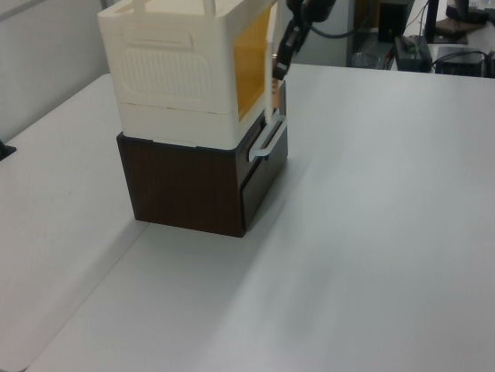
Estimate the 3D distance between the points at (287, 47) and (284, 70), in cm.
8.0
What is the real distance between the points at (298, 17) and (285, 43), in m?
0.044
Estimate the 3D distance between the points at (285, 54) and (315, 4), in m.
0.093
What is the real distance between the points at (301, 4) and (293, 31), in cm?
4.4
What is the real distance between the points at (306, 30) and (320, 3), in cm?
6.0
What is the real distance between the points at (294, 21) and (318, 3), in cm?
4.7
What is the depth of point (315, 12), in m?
0.861
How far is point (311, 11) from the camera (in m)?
0.858
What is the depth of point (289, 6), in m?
0.873
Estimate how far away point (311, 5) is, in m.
0.852
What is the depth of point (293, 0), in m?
0.864
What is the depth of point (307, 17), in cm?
86.6
